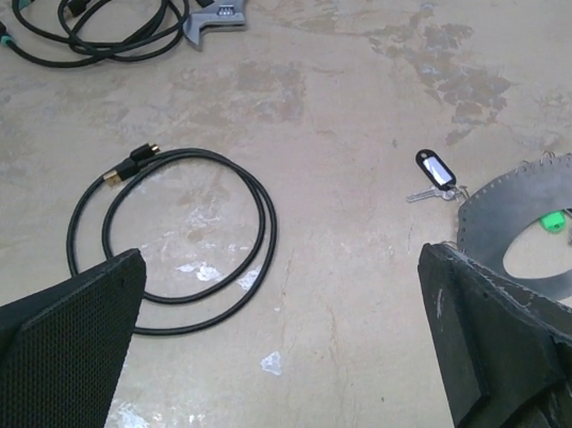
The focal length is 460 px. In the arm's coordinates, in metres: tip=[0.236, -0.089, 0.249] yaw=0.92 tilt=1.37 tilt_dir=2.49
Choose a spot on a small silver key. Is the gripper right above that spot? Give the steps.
Small silver key: pixel (434, 193)
Spot straight below the gripper: (293, 363)
Error right in the image ~ 0.128 m
Error up in the image ~ 0.150 m
Image right, in the arm's axes = (cos(yaw), sin(yaw)) = (cos(0.92), sin(0.92)) = (0.606, 0.796)
Image up, in the arm's axes = (-sin(yaw), cos(yaw)) = (-0.796, 0.606)
Move = error right * image right + error up * image up = 0.128 * (0.606, 0.796) + 0.150 * (-0.796, 0.606) = (-0.042, 0.193) m
Target = tip + move = (0.236, -0.089) + (-0.042, 0.193) = (0.194, 0.104) m
Length of the move = sqrt((-0.042)**2 + 0.193**2) = 0.198 m
Lined up (within 0.02 m)? 0.198 >= 0.02, so no
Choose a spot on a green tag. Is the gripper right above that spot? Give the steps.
Green tag: pixel (553, 223)
Spot straight below the gripper: (293, 363)
Error right in the image ~ 0.235 m
Error up in the image ~ 0.120 m
Image right, in the arm's axes = (cos(yaw), sin(yaw)) = (cos(0.92), sin(0.92)) = (0.606, 0.796)
Image up, in the arm's axes = (-sin(yaw), cos(yaw)) = (-0.796, 0.606)
Move = error right * image right + error up * image up = 0.235 * (0.606, 0.796) + 0.120 * (-0.796, 0.606) = (0.047, 0.260) m
Target = tip + move = (0.236, -0.089) + (0.047, 0.260) = (0.283, 0.171) m
Length of the move = sqrt(0.047**2 + 0.260**2) = 0.264 m
Lined up (within 0.02 m)? 0.264 >= 0.02, so no
